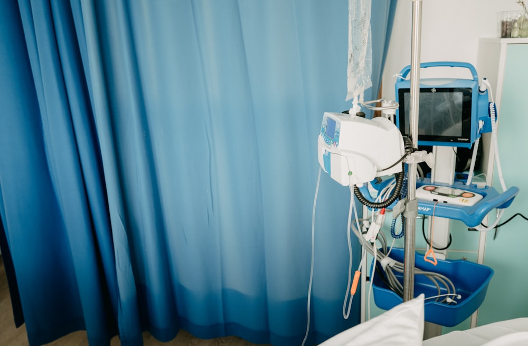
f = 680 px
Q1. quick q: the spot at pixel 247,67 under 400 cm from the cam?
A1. Yes

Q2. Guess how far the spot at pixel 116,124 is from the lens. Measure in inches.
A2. Around 105.8 in

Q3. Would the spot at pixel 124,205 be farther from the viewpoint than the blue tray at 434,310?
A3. Yes

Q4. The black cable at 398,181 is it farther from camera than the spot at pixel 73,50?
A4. No

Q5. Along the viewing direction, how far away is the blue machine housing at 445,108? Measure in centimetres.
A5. Around 206.6 cm

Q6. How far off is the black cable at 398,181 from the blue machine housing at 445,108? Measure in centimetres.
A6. Around 31.7 cm

